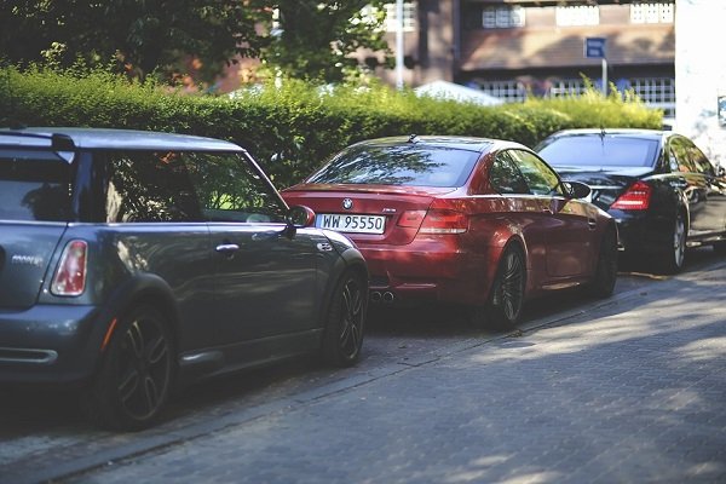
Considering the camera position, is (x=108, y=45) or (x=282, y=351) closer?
(x=282, y=351)

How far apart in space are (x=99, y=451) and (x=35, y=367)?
1.61ft

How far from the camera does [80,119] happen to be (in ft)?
40.8

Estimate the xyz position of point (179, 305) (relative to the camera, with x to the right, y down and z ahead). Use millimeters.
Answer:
(-927, 321, 7344)

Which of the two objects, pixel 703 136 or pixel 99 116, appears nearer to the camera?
pixel 99 116

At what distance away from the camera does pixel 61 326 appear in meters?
6.68

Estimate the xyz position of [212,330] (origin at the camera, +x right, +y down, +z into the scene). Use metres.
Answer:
(-0.80, 0.47, 7.68)

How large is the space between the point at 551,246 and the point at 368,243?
212cm

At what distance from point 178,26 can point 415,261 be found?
1026 cm

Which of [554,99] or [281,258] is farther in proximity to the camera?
[554,99]

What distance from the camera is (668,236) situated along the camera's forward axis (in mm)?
15828

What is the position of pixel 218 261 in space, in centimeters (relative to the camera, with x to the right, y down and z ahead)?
(-77, 11, 770)

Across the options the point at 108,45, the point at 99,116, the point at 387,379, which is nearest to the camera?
the point at 387,379

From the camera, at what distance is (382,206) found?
34.9ft

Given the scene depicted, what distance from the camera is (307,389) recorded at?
28.0 ft

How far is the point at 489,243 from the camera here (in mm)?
10828

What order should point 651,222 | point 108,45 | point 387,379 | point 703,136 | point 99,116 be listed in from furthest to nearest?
point 703,136, point 108,45, point 651,222, point 99,116, point 387,379

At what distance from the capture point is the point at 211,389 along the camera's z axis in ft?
28.0

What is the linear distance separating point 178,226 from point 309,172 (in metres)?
8.01

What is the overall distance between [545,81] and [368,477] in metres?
48.6

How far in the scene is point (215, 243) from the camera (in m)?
7.71

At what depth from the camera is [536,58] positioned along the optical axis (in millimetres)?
53594

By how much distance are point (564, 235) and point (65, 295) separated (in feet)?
21.3
